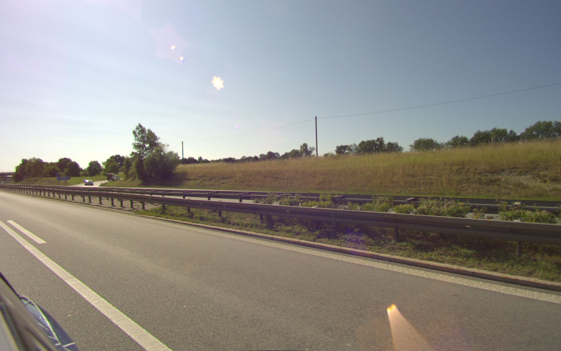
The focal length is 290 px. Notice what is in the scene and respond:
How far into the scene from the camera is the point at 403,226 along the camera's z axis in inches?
220

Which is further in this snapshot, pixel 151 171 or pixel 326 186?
pixel 151 171

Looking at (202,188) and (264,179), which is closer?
(264,179)

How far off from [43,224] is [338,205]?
10277mm

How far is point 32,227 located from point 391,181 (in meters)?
23.7

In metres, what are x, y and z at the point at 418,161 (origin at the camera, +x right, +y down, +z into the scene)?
(12.79, -1.13, 26.16)

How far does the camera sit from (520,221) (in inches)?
198

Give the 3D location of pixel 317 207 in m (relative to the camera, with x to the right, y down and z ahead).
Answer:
(1.06, 0.81, 7.44)

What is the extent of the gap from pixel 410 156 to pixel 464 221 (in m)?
27.1

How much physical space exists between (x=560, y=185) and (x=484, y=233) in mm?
19461

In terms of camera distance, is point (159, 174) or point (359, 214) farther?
point (159, 174)

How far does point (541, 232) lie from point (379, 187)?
21216 mm

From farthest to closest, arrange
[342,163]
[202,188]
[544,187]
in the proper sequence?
[202,188], [342,163], [544,187]

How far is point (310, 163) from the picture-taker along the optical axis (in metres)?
36.3

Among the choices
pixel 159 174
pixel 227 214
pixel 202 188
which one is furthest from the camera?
pixel 159 174

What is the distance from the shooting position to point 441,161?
973 inches

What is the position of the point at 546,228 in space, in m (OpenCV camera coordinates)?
(3.93, 0.77, 4.24)

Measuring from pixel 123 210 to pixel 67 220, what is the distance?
3354 mm

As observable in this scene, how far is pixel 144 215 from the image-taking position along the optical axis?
12026 millimetres

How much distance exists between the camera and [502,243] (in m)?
5.28

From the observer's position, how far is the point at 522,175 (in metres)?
20.1

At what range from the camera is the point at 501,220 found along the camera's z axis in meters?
5.19

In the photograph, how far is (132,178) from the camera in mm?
67405
